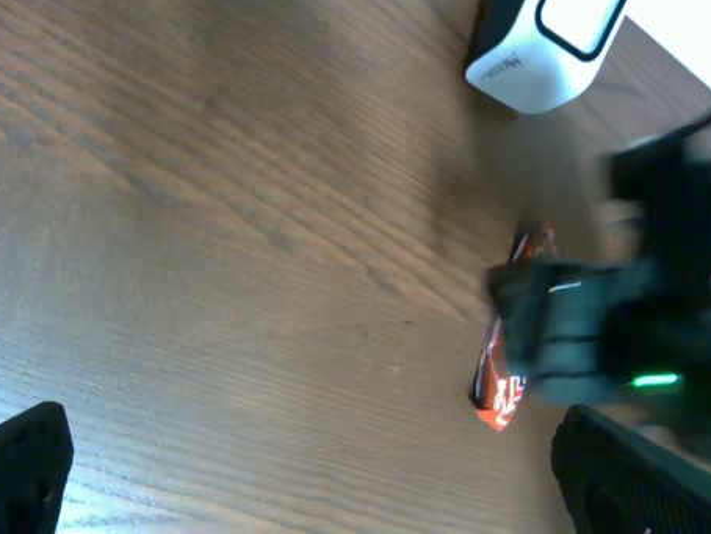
planar fingertip move to the white barcode scanner at (550, 16): 169 mm to the right; 66 mm up.
fingers to the white barcode scanner at (550, 16) forward along the gripper's axis: 322 mm.
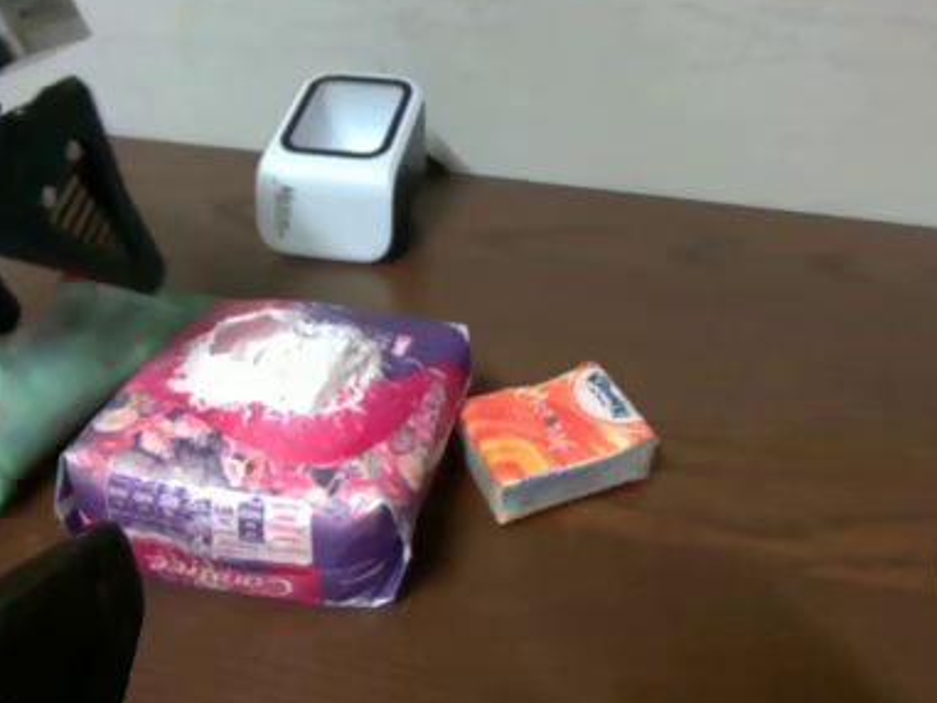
fingers to the white barcode scanner at (340, 170) forward along the gripper's axis: 389 mm.
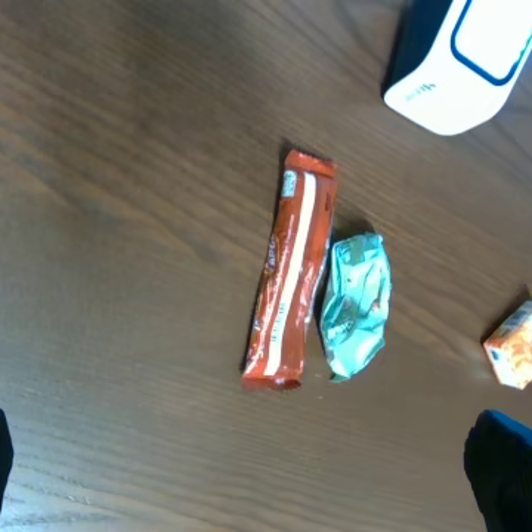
fingers to the white barcode scanner at (466, 37) forward along the gripper's axis: 323 mm.
